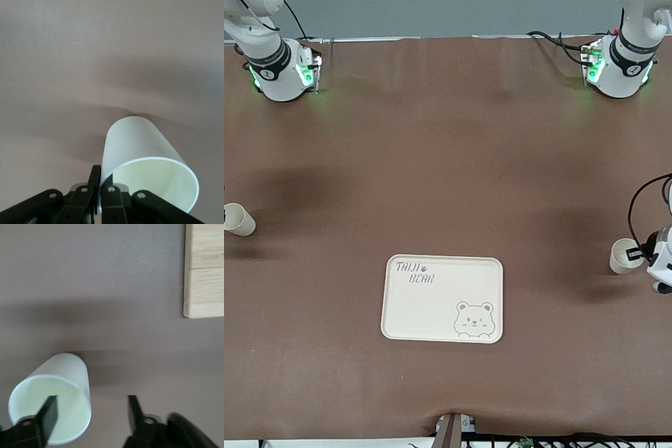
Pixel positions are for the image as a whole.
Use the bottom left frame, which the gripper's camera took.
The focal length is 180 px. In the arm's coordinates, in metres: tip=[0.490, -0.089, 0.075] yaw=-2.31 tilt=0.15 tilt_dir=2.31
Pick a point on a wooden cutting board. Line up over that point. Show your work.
Wooden cutting board: pixel (216, 271)
Spot straight below the gripper: (91, 395)
Error right in the image ≈ 0.138 m
Error up in the image ≈ 0.118 m
Image right, in the arm's axes = (cos(yaw), sin(yaw)) = (cos(-2.31), sin(-2.31)) = (-0.674, -0.739)
Image up, in the arm's axes = (-sin(yaw), cos(yaw)) = (0.739, -0.674)
Move = error right × image right + error up × image up = 0.138 × (-0.674, -0.739) + 0.118 × (0.739, -0.674) = (-0.006, -0.182) m
New position = tip + move = (0.490, -0.089) + (-0.006, -0.182) = (0.484, -0.271) m
Distance to move = √((-0.006)² + (-0.182)²) = 0.182 m
Lined up before moving (within 0.02 m)? 0.182 ≥ 0.02, so no
